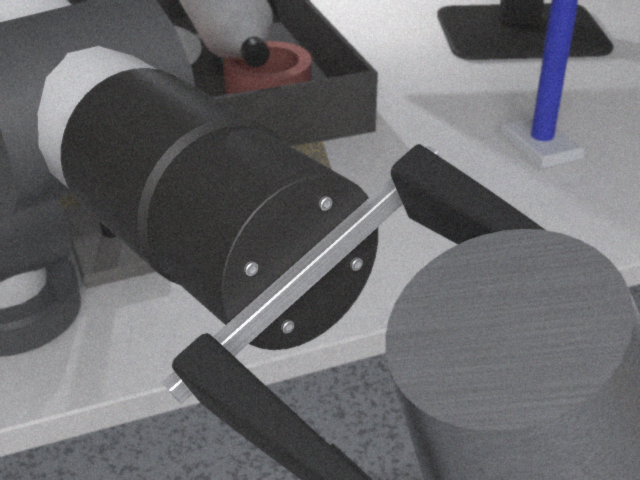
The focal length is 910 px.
closest between the monitor @ column 515, row 31 and point column 520, row 219:
point column 520, row 219
point column 490, row 82 distance from lens (millimetres):
1161
camera-to-point column 175, row 95 distance (millimetres):
363
point column 119, row 146 distance to camera (millimetres):
351
range to point column 492, row 34 (millimetres):
1256
point-to-point distance point column 3, row 430–the monitor @ column 515, row 31 (millimetres):
880
direct distance point column 119, row 146–point column 490, row 82 (millimetres):
877
